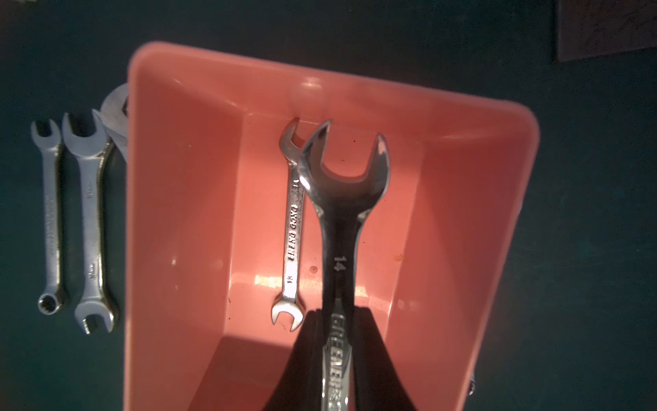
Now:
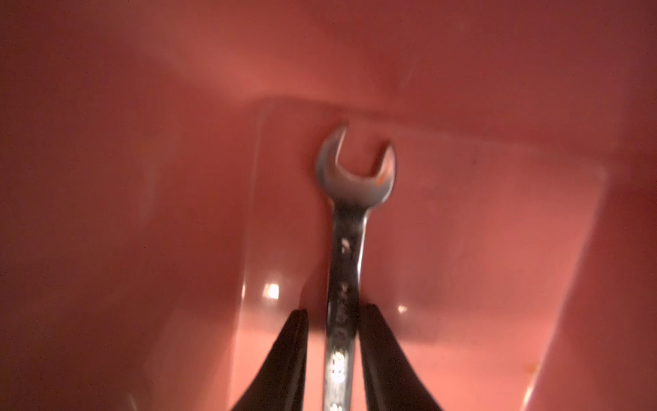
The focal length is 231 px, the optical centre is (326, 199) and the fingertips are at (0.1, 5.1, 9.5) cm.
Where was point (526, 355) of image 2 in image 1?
[394, 251]
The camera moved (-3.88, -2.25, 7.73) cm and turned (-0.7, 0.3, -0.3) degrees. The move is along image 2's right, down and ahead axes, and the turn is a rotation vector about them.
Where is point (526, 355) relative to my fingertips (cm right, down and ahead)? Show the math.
In image 1: (394, 251)
Lens distortion: small
Without the rotation = (394, 251) rotated by (0.7, -0.3, 0.3) degrees = (392, 248)
Shift in x = 392 - 526 = -134 px
Pixels from centre = 392 - 326 = 66 px
Depth = (focal length · move right - pixels from centre · move ahead) / shift = (231 · (-3.88) - 66 · 7.73) / (-134) = (-896.28 - 510.18) / (-134) = -1406.46 / (-134) = 10.5 cm
Right of the camera ≈ 9.1 cm
Down from the camera ≈ 6.7 cm
From the fingertips = (right, down, depth) - fingertips = (9.1, 6.7, 10.5) - (0.1, 5.1, 9.5) = (9.0, 1.6, 1.0) cm
Between the fingers? no
